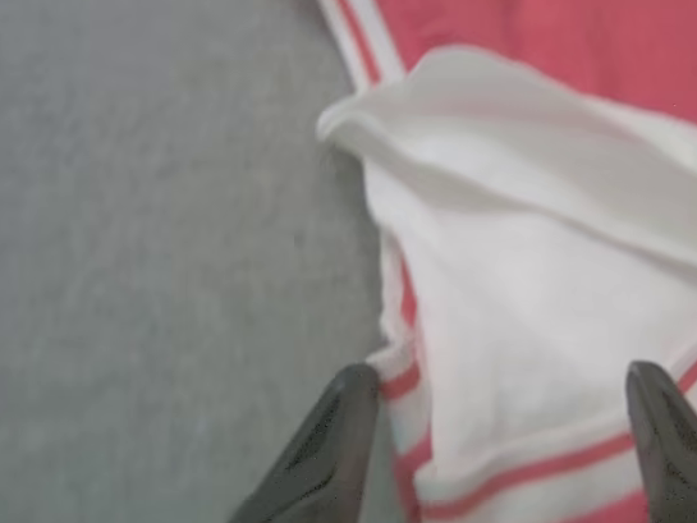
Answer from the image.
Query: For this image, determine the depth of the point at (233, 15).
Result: The distance from the camera to the point at (233, 15) is 190 mm.
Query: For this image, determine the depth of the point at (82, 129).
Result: The distance from the camera to the point at (82, 129) is 162 mm.
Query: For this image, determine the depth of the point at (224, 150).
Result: The distance from the camera to the point at (224, 150) is 161 mm.
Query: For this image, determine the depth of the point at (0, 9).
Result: The distance from the camera to the point at (0, 9) is 183 mm.
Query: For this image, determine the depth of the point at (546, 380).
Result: The distance from the camera to the point at (546, 380) is 121 mm.
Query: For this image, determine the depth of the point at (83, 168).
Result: The distance from the camera to the point at (83, 168) is 155 mm.
